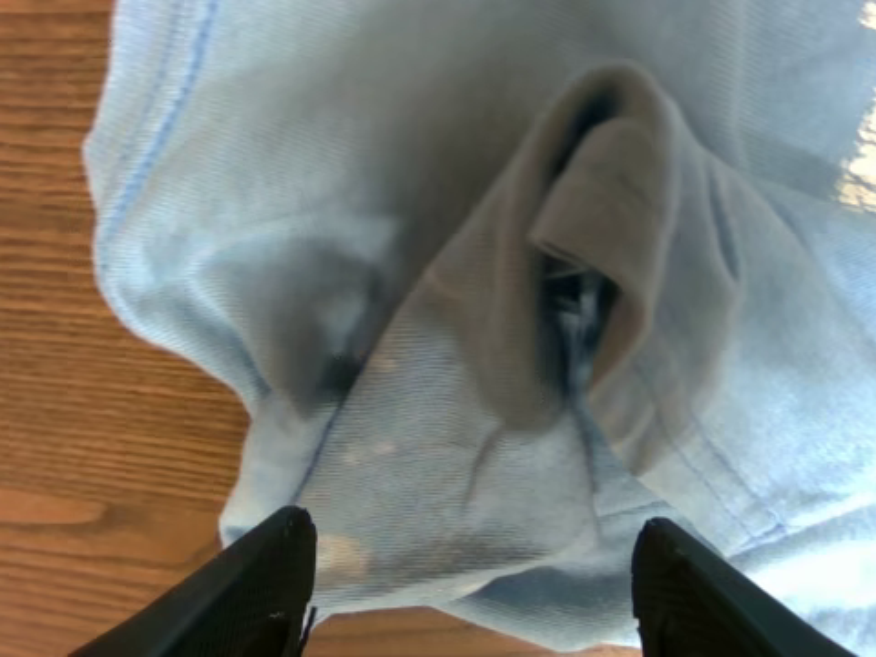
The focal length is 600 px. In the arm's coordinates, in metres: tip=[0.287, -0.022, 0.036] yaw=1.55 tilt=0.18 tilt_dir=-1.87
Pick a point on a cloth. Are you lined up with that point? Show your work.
Cloth: at (369, 157)
Where the gripper would land: (497, 448)
Gap right in the picture ≈ -0.028 m
Gap up in the picture ≈ 0.053 m
Picture right, in the arm's axes = (cos(yaw), sin(yaw)) = (cos(1.55), sin(1.55)) = (0.021, 1.000)
Picture up, in the arm's axes = (-sin(yaw), cos(yaw)) = (-1.000, 0.021)
Move = gap right × picture right + gap up × picture up = -0.028 × (0.021, 1.000) + 0.053 × (-1.000, 0.021) = (-0.054, -0.027) m
Goal = tip + move = (0.287, -0.022) + (-0.054, -0.027) = (0.233, -0.049) m
Distance to move = √((-0.054)² + (-0.027)²) = 0.060 m
Lined up (within 0.02 m)? 0.060 ≥ 0.02, so no
